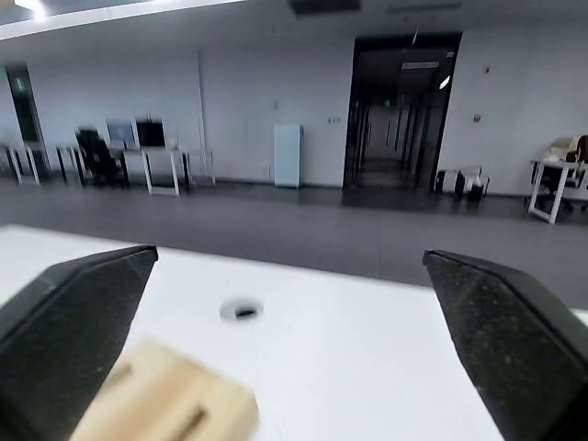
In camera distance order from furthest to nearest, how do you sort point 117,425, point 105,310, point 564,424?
point 117,425
point 105,310
point 564,424

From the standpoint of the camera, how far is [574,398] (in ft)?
0.147

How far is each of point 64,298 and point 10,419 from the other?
0.022 metres

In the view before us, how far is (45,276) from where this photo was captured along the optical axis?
60 millimetres

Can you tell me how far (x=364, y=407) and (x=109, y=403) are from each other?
0.196m

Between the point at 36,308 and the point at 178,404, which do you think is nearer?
the point at 36,308

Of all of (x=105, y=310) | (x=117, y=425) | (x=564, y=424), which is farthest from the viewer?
(x=117, y=425)

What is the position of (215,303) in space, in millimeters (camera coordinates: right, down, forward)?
(-103, 90, 371)

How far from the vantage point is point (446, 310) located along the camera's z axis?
0.085 metres

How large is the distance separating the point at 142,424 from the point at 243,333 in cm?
13.5

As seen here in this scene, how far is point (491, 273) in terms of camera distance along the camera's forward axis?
0.219 ft

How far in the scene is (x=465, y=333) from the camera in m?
0.075

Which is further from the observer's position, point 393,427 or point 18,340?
point 393,427

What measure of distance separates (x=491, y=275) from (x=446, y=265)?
0.018 metres

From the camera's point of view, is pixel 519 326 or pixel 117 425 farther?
pixel 117 425

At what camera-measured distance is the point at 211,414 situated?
0.205 metres

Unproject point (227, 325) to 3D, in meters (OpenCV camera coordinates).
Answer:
(-0.077, 0.105, 0.328)

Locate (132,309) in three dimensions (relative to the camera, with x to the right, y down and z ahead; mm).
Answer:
(-48, 22, 85)

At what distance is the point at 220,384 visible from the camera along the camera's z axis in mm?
232

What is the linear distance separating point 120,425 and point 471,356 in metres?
0.221

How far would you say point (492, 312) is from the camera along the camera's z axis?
65mm

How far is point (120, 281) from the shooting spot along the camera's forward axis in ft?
0.256
